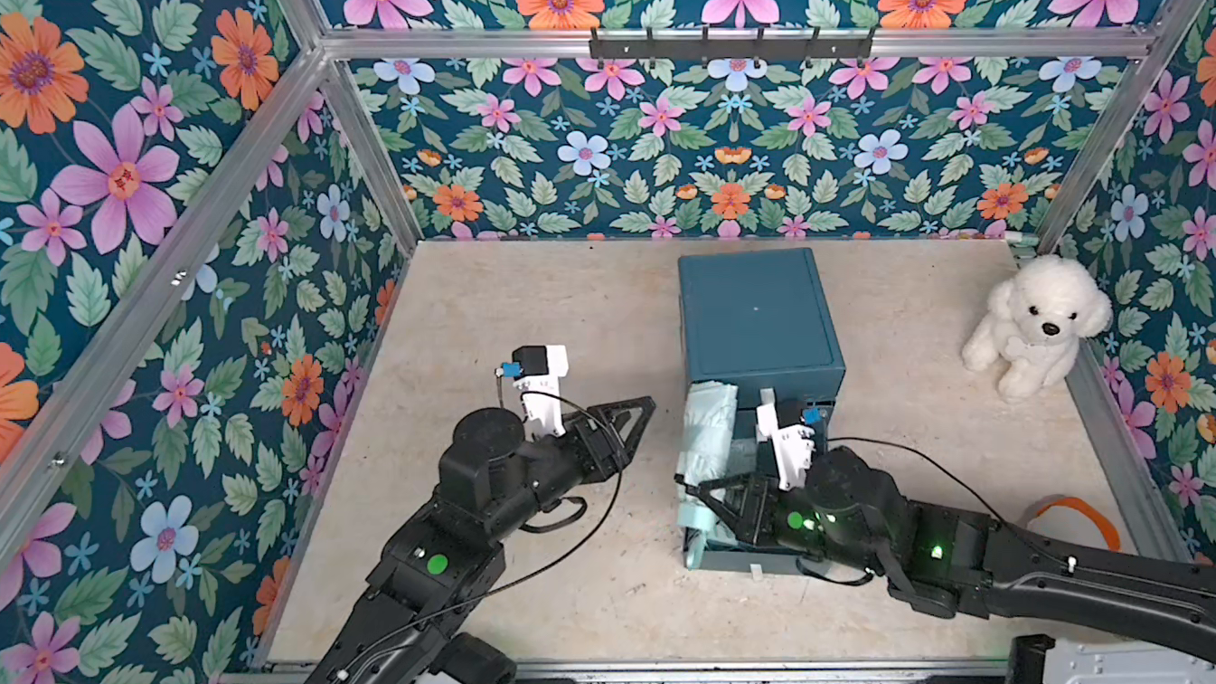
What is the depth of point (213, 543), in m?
0.779
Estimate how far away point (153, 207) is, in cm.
69.7
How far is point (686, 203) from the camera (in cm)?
120.3
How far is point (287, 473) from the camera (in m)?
0.917
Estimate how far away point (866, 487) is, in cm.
53.9
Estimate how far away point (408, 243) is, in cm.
123.5
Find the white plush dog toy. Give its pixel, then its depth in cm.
(1038, 320), 90.6 cm
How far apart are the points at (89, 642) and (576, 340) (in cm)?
67.1
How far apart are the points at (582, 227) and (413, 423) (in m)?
0.454
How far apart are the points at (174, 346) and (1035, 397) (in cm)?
112.8
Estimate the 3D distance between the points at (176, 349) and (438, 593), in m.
0.467
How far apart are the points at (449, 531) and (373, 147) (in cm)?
75.2
